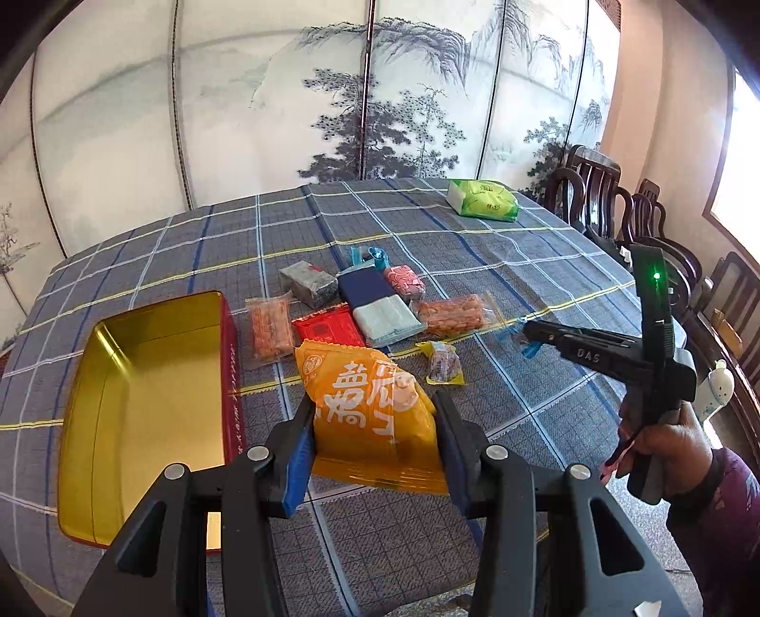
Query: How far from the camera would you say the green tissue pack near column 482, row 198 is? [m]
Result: About 0.517 meters
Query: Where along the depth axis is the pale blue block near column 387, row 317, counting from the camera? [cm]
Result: About 29.5 centimeters
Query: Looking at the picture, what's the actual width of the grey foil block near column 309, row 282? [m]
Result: About 0.053 meters
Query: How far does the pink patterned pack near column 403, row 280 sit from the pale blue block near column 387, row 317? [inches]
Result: About 2.3 inches
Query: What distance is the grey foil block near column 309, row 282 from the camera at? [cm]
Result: About 31.4 centimeters
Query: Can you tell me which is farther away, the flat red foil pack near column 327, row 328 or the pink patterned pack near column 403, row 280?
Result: The pink patterned pack
